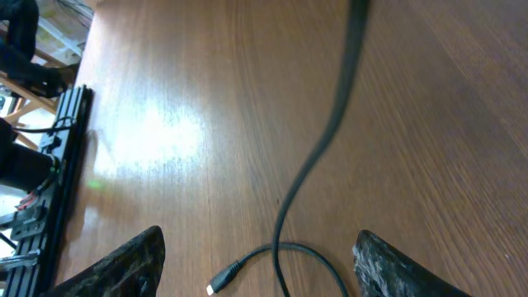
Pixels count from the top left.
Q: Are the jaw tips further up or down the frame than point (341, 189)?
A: down
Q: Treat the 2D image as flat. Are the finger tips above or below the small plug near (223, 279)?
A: above
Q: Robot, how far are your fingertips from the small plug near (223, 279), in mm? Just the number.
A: 231
